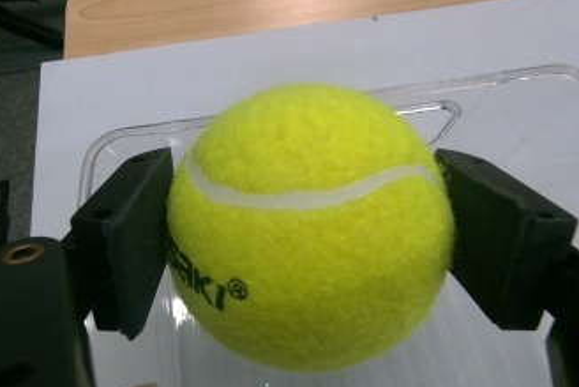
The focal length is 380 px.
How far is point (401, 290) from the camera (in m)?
0.080
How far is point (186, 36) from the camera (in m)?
0.266
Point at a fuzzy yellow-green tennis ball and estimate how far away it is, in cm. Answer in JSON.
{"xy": [309, 227], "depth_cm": 7.5}
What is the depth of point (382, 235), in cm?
7.7
